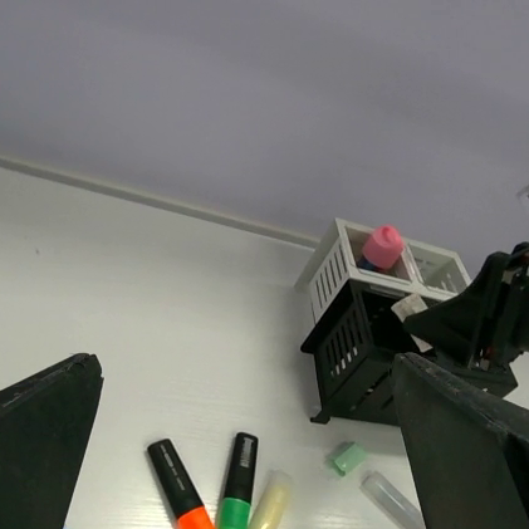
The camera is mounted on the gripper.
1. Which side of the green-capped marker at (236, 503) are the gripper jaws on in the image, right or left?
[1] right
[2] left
1
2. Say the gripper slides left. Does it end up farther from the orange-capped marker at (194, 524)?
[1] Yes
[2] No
2
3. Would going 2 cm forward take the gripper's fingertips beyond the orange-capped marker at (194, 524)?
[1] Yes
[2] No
2
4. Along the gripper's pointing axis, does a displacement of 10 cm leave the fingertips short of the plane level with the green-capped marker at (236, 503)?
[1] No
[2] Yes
1
